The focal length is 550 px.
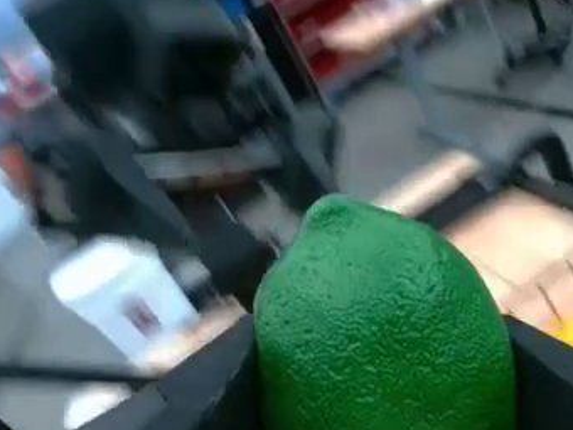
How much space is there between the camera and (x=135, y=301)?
2323 mm

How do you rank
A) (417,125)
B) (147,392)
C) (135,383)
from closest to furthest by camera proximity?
(147,392) < (135,383) < (417,125)

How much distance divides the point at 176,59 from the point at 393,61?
15.010 feet

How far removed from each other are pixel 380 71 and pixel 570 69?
6.288 feet

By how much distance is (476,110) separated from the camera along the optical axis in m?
3.160

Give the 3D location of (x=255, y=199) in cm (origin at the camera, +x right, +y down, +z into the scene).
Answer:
(-2.0, -0.9, 36.1)

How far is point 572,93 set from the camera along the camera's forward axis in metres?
2.711

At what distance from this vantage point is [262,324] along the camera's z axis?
0.095 metres

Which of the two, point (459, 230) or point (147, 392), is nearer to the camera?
point (147, 392)

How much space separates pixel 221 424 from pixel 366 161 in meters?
3.377

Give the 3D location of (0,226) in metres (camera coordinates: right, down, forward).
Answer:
(-2.651, 0.118, 5.230)

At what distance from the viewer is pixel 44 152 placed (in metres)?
0.265

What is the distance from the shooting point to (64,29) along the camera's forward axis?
0.319 meters

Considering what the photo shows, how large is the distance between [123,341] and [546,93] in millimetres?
2469

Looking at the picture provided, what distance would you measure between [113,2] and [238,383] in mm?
297

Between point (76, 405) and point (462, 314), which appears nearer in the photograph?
point (462, 314)

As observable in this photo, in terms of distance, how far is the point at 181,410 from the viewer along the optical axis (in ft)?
0.217

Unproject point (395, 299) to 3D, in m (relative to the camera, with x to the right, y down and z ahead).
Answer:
(0.018, 0.014, 0.086)

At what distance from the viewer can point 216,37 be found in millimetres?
300

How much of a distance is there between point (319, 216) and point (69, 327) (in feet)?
12.055

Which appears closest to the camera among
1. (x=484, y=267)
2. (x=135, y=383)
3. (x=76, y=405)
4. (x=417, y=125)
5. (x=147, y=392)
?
(x=147, y=392)

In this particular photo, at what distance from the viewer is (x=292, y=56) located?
173.88 inches
